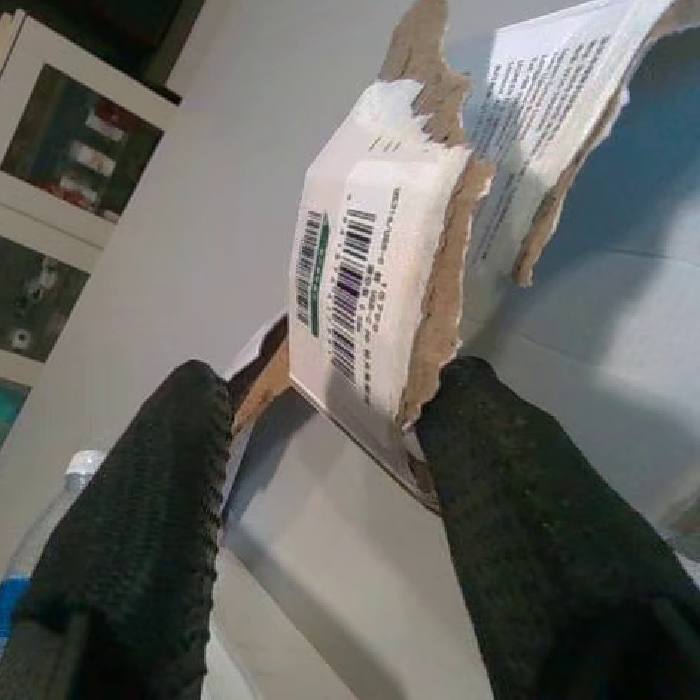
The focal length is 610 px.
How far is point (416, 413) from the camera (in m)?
0.096
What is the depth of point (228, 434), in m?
0.089
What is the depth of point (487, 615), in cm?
6.4
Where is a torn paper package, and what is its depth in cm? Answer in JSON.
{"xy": [399, 182], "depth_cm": 10.1}
